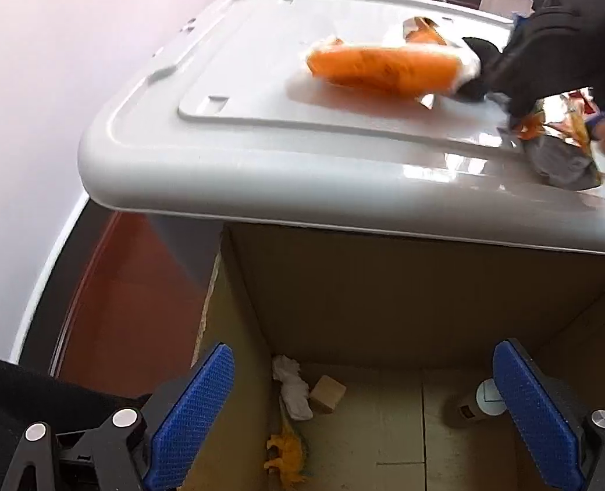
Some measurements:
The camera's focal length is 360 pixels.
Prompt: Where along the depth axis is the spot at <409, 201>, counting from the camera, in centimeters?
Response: Estimated at 19.1 cm.

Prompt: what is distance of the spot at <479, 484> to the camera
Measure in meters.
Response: It's about 0.358 m away.

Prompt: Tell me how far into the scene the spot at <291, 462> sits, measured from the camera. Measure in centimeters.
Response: Somewhere near 37.7 cm.

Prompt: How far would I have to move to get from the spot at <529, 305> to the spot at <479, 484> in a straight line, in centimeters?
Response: ~28.1 cm

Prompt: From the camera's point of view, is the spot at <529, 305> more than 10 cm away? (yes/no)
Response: yes

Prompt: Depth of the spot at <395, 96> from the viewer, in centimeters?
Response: Close to 25.6 cm.

